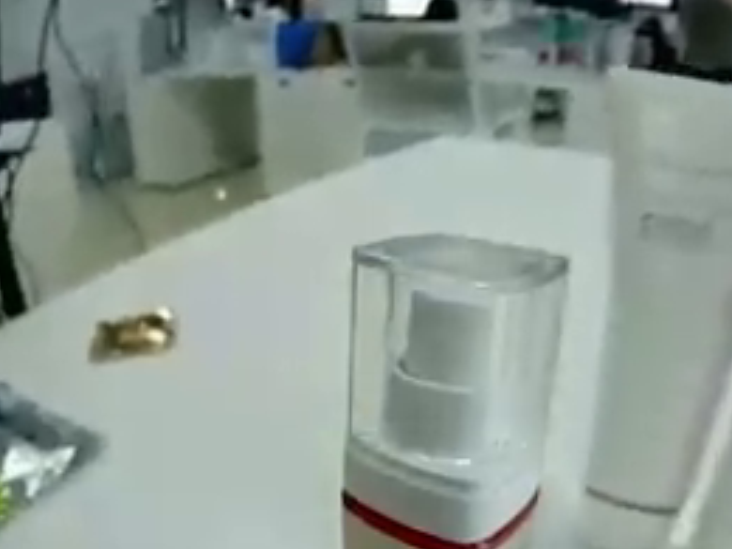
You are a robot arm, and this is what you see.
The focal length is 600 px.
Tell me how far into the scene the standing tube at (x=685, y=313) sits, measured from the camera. 0.5 feet.
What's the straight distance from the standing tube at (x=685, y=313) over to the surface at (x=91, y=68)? 15.5 feet.
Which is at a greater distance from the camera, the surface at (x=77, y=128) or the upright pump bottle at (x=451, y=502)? The surface at (x=77, y=128).
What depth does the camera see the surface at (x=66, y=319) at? 1.5 feet.
